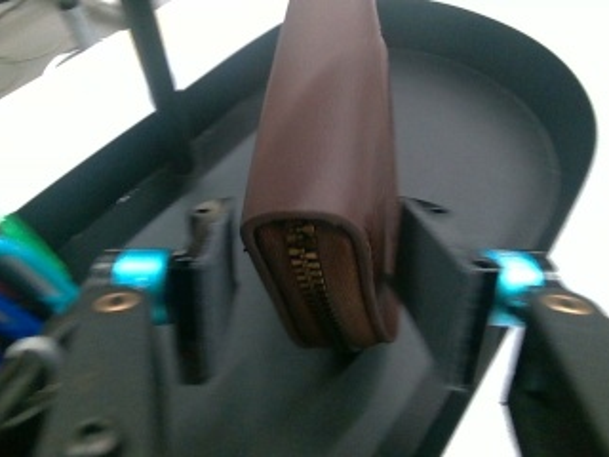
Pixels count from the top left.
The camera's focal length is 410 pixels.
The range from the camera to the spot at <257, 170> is 8.2 centimeters.
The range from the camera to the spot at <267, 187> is 7.9 centimeters.
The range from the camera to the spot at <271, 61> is 21.4 centimeters.
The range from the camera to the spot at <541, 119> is 20.3 centimeters.
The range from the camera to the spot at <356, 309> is 9.8 centimeters.
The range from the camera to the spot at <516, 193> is 18.5 centimeters.
